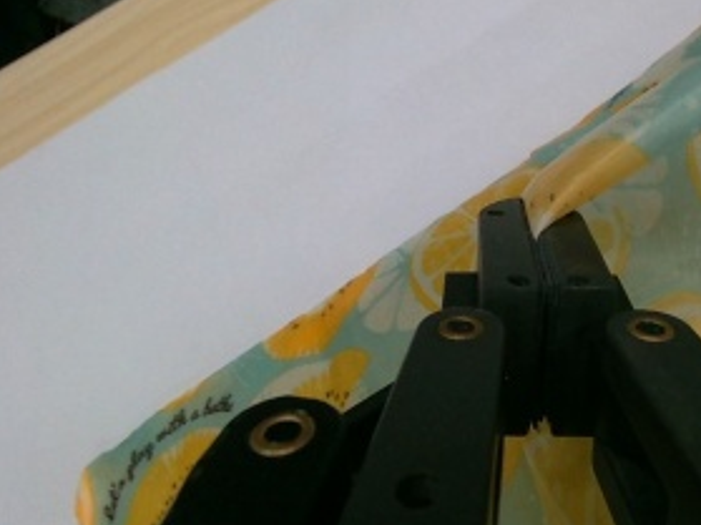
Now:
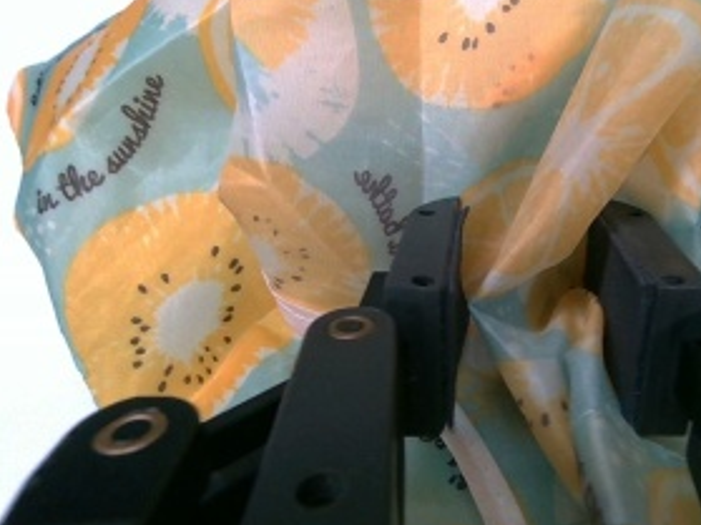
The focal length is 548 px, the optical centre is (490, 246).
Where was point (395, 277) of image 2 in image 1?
on the gripper
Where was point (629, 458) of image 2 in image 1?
moved
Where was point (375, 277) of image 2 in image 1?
on the gripper
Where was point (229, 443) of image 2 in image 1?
on the gripper
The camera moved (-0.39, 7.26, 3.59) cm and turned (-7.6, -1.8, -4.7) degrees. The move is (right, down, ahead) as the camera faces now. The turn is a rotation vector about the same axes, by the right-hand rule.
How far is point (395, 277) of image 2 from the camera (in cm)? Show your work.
Same point in image 1: it moves with the camera, so can't triangulate
Depth ~ 7.3 cm
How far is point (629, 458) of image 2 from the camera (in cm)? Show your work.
Same point in image 1: it moved, so can't triangulate
Depth ~ 7.4 cm
